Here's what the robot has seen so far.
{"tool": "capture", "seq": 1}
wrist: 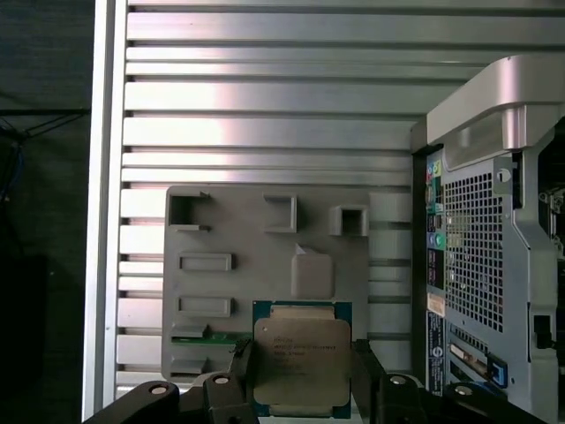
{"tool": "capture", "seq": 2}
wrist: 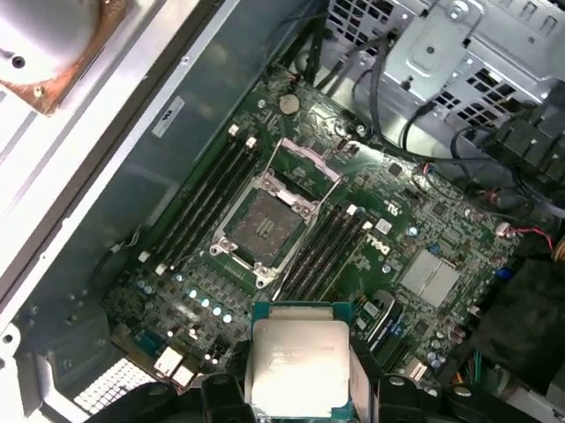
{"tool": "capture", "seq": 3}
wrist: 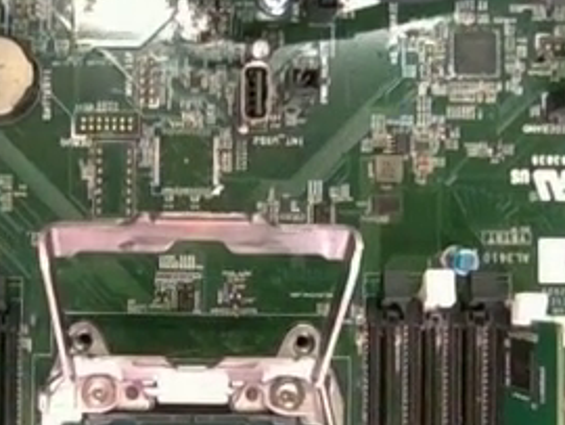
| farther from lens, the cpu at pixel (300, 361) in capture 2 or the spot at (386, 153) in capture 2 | The spot at (386, 153) in capture 2 |
